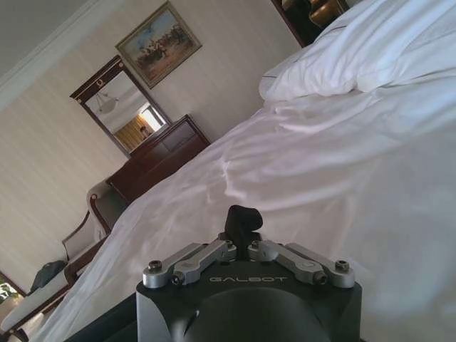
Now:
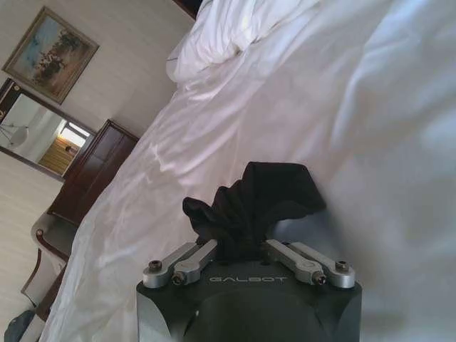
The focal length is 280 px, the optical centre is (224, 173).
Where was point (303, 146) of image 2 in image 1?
out of view
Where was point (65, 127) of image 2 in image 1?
[147, 109]
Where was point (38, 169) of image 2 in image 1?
[112, 140]
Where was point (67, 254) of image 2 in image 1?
[109, 227]
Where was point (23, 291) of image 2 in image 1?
[63, 242]
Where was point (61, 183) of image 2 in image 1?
[127, 158]
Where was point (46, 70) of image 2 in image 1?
[150, 55]
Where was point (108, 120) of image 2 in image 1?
[186, 115]
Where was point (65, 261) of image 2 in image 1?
[106, 233]
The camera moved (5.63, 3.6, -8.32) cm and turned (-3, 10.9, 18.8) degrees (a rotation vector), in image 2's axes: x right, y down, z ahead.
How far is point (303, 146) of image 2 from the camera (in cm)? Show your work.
Same point in image 1: out of view, so can't triangulate
Depth by eye ≈ 26.1 cm
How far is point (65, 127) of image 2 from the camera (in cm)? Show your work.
Same point in image 1: (147, 109)
Lens distortion: small
With the camera's turn undone = (147, 109) rotated by (3, -10.9, -18.8) degrees = (64, 128)
Disparity in x = 64 - 65 = -1 px, too small to triangulate
Depth by eye ≈ 313.5 cm
